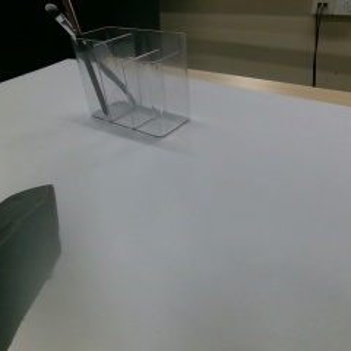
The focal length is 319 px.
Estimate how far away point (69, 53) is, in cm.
106.0
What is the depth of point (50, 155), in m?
0.346
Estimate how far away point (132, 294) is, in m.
0.197
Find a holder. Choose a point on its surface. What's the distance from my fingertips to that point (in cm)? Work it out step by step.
Where the fingertips would meet: pixel (206, 193), depth ≈ 11.2 cm
Holder: pixel (135, 81), depth ≈ 33.2 cm
Forward = object depth − fingertip depth = 33.2 − 11.2 = 22.0 cm
Right of the fingertips ≈ -5.6 cm
Down from the fingertips ≈ -10.4 cm
Distance = √(forward² + right² + down²) = √(22.0² + (-5.6)² + (-10.4)²) = 25.0 cm
